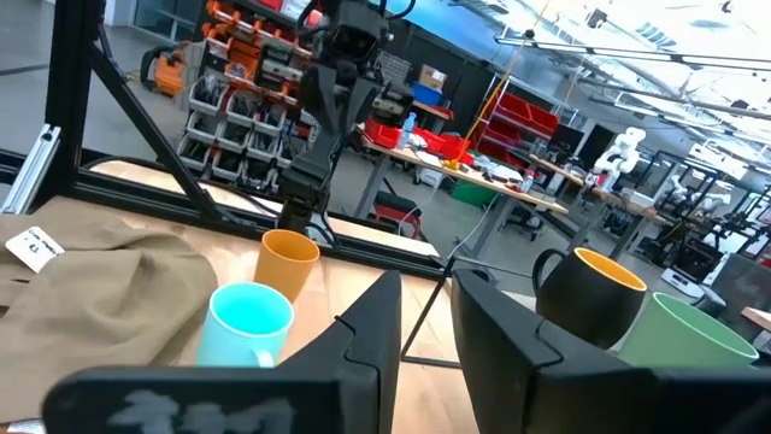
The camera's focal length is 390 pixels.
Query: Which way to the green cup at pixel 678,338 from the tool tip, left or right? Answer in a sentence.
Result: Relative to the end effector, the green cup at pixel 678,338 falls on the right.
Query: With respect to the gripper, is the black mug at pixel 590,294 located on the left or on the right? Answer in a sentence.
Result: To reach the black mug at pixel 590,294, the hand has to go right.
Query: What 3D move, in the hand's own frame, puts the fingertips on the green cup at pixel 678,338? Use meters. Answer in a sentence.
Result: In the tool frame, the offset from the fingertips to the green cup at pixel 678,338 is 0.239 meters to the right, 0.155 meters down and 0.176 meters forward.
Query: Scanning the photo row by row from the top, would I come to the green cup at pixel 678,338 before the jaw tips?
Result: No.
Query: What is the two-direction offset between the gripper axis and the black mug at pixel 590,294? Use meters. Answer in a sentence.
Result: To center the black mug at pixel 590,294 on the tool axis, the gripper moves 0.217 meters to the right and 0.176 meters down.
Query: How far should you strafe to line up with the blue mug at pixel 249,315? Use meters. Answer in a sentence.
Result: The lateral move that lines the hand up with the blue mug at pixel 249,315 is 0.165 meters to the left.
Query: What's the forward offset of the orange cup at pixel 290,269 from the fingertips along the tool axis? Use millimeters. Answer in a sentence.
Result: Only counting the approach direction, the orange cup at pixel 290,269 is forward of the fingertip plane by 350 millimeters.
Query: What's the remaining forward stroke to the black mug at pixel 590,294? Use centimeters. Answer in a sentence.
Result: The gripper's remaining advance to be level with the black mug at pixel 590,294 is 27.9 centimeters.
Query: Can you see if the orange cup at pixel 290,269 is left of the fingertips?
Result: Yes.
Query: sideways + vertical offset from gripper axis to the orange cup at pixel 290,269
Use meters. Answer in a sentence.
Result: In the gripper's frame, pointing the fingers straight at the orange cup at pixel 290,269 calls for a shift of 0.136 meters to the left and 0.182 meters down.
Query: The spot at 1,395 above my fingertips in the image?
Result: No.
